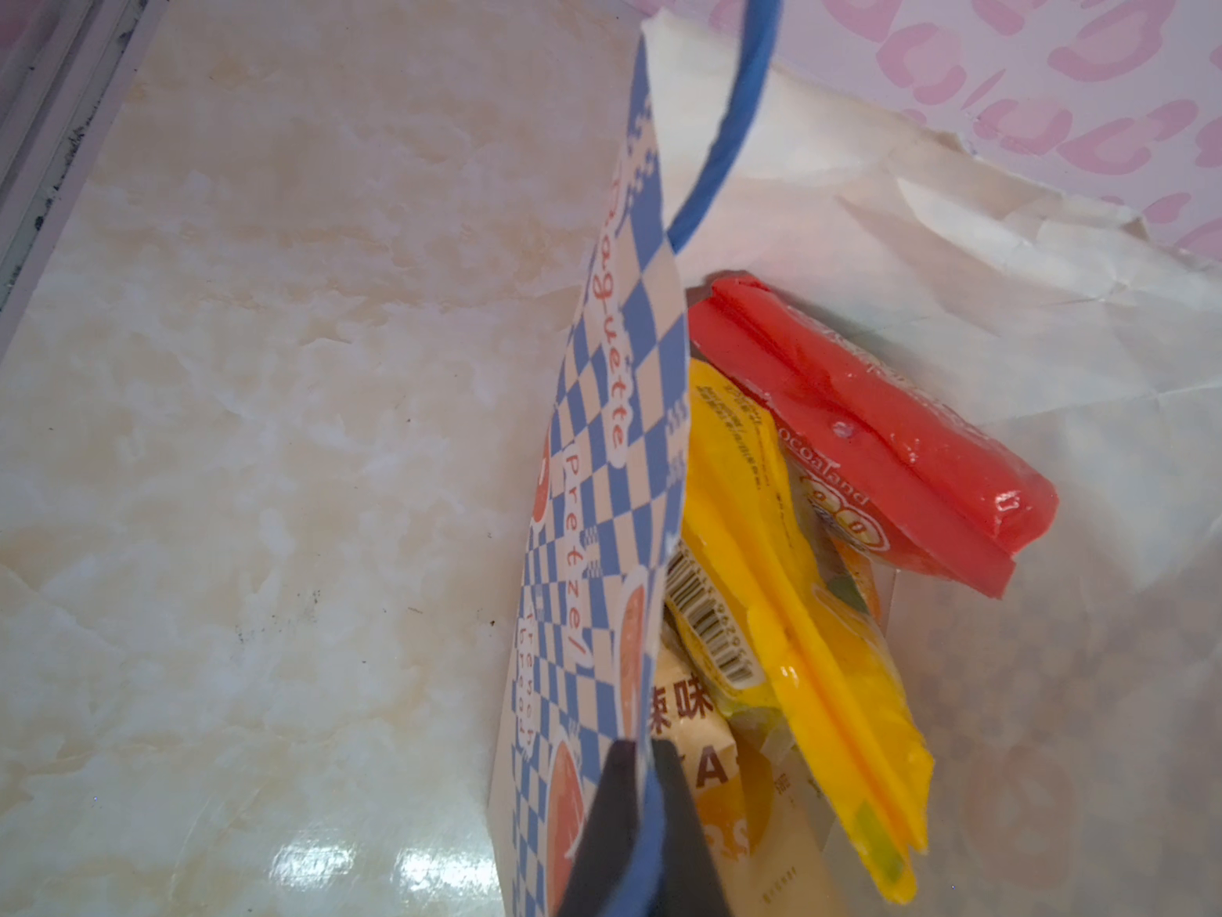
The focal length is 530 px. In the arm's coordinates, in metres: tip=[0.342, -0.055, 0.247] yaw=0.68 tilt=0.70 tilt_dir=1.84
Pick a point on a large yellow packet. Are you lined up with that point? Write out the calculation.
Large yellow packet: pixel (816, 648)
Where the gripper would land, going straight down: (509, 626)
Error right in the image ≈ 0.063 m
Error up in the image ≈ 0.013 m, ignoring height (the point only appears below the landing spot because of the viewpoint)
Image right, in the arm's axes = (cos(yaw), sin(yaw)) = (cos(0.68), sin(0.68)) = (0.778, 0.629)
Image up, in the arm's axes = (-sin(yaw), cos(yaw)) = (-0.629, 0.778)
Move = error right × image right + error up × image up = 0.063 × (0.778, 0.629) + 0.013 × (-0.629, 0.778) = (0.041, 0.050) m
Goal = tip + move = (0.342, -0.055) + (0.041, 0.050) = (0.383, -0.005) m
Distance to move = √(0.041² + 0.050²) = 0.065 m
Lined up (within 0.02 m)? 0.065 ≥ 0.02, so no
